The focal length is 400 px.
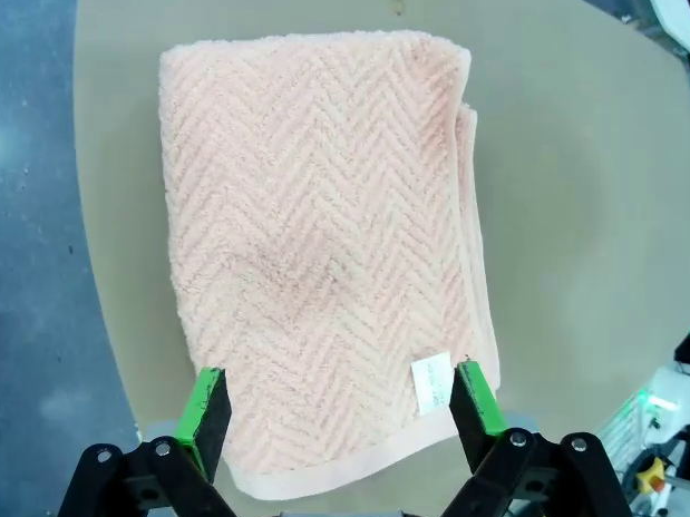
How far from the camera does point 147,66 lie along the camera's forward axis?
225 mm

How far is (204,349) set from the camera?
194 millimetres

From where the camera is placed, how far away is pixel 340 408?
22.4 centimetres

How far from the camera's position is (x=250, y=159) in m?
0.201

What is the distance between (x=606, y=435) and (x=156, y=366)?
89.5 centimetres

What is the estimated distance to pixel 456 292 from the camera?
0.838 feet

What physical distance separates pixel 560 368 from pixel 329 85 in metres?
0.372

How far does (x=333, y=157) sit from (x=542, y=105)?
11.52 inches

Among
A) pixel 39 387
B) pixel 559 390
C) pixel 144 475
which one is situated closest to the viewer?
pixel 144 475

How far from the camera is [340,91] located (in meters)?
0.214

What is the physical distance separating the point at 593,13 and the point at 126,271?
26.91 inches

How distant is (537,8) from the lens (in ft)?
1.279

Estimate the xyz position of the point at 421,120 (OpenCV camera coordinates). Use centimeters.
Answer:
(4.6, -8.3, 23.1)

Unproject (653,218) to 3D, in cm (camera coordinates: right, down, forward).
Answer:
(47.9, -6.3, 49.8)

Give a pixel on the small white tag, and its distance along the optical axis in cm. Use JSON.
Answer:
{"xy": [431, 379], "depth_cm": 25.1}

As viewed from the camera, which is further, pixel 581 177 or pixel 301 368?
pixel 581 177

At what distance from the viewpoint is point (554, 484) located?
8.7 centimetres

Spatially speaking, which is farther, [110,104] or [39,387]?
[39,387]
